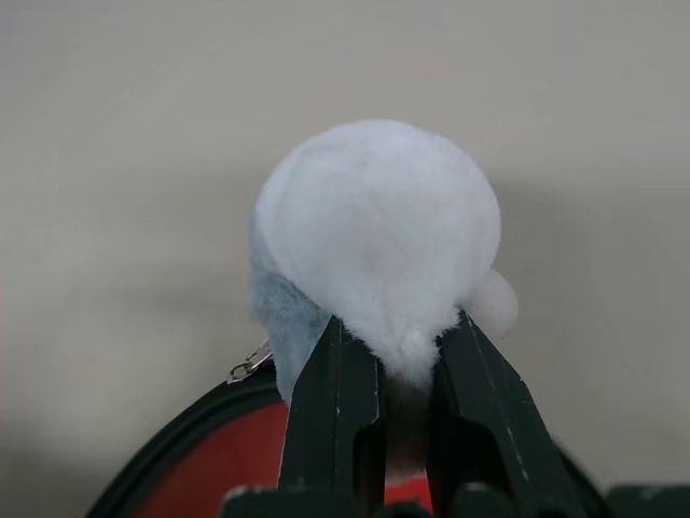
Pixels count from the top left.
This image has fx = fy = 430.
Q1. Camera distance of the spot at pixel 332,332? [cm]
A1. around 6.9 centimetres

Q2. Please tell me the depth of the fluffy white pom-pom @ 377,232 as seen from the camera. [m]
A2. around 0.071 metres

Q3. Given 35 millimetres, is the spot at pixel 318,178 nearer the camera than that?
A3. no

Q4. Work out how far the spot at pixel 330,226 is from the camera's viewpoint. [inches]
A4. around 2.9 inches

